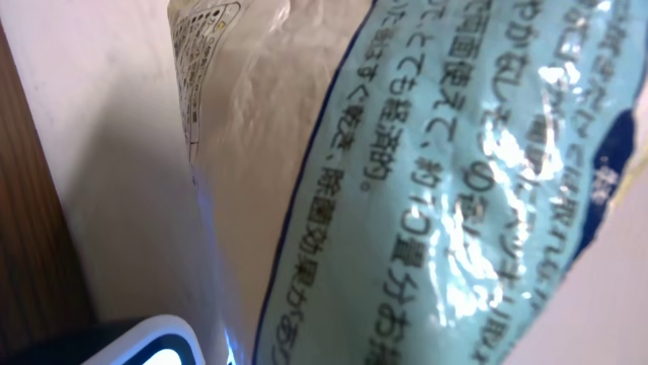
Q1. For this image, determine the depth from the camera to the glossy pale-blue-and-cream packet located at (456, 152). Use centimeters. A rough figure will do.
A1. approximately 6 centimeters

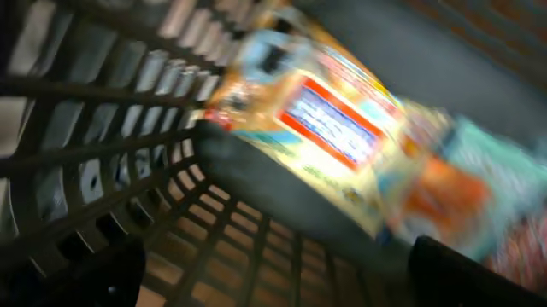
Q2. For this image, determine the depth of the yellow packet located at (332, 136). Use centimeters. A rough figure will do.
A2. approximately 25 centimeters

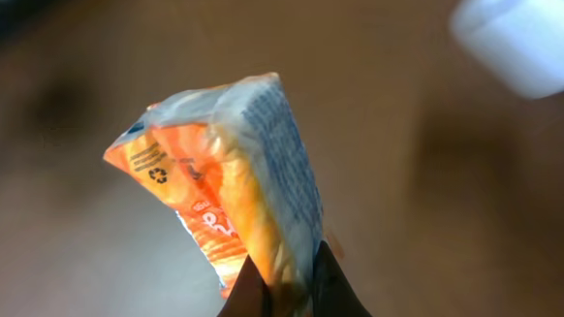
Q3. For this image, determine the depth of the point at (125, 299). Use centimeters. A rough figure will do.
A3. approximately 28 centimeters

